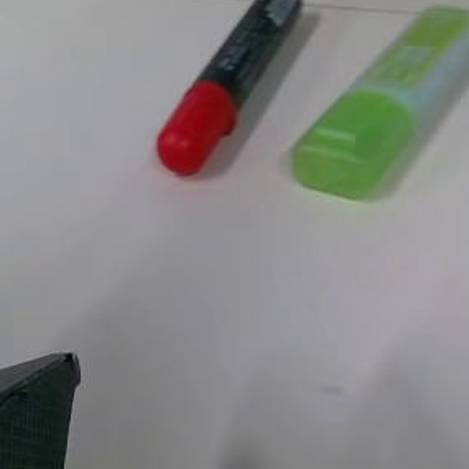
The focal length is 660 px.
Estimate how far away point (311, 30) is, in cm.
27.3
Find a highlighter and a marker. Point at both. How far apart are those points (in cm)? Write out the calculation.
Highlighter: pixel (351, 150), depth ~ 18.8 cm
Marker: pixel (204, 117), depth ~ 20.6 cm
Difference across the image ~ 4.6 cm
Depth difference = 20.6 - 18.8 = 1.8 cm
Straight-line distance = sqrt(difference across the image**2 + depth difference**2) = sqrt(4.6**2 + 1.8**2) = 4.9 cm
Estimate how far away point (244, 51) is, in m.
0.232
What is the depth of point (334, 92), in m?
0.243
